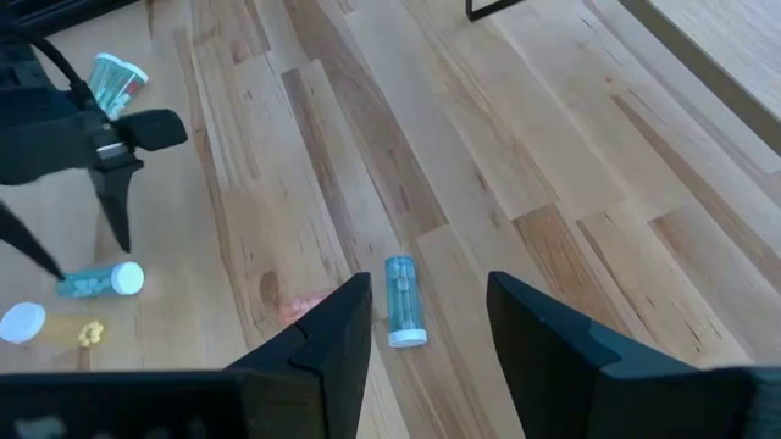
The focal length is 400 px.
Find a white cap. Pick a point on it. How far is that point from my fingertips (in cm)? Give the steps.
Where the fingertips would meet: at (436, 287), depth ~ 10.9 cm
White cap: at (22, 321), depth ~ 26.8 cm
Forward = object depth - fingertip depth = 26.8 - 10.9 = 15.9 cm
Right of the fingertips ~ -26.8 cm
Down from the fingertips ~ 5.1 cm
Straight-line distance = sqrt(forward**2 + right**2 + down**2) = sqrt(15.9**2 + (-26.8)**2 + 5.1**2) = 31.6 cm
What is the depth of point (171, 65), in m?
0.444
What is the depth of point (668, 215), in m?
0.297
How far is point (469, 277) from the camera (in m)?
0.299
